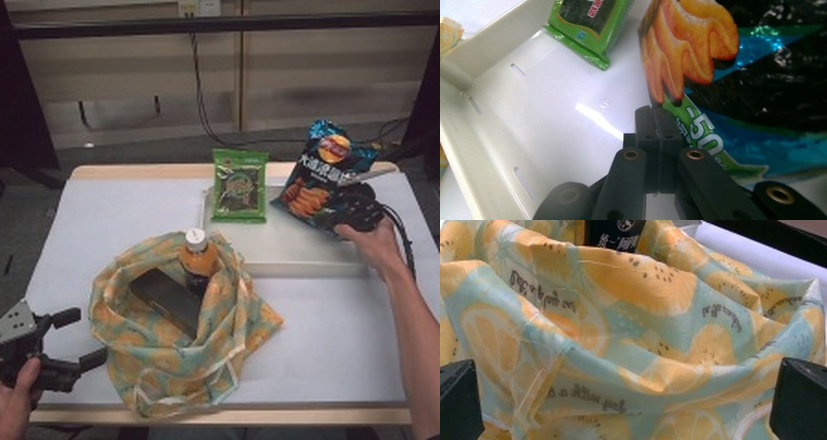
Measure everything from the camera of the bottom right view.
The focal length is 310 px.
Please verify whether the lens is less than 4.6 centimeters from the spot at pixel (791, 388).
No
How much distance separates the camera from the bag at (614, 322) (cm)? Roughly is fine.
Roughly 11 centimeters
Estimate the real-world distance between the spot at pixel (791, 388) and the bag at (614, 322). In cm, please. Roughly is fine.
Roughly 5 centimeters
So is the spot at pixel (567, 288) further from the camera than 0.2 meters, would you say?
No
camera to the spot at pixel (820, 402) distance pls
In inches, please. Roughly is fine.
Roughly 3 inches
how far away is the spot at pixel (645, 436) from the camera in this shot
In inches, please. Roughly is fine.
Roughly 5 inches
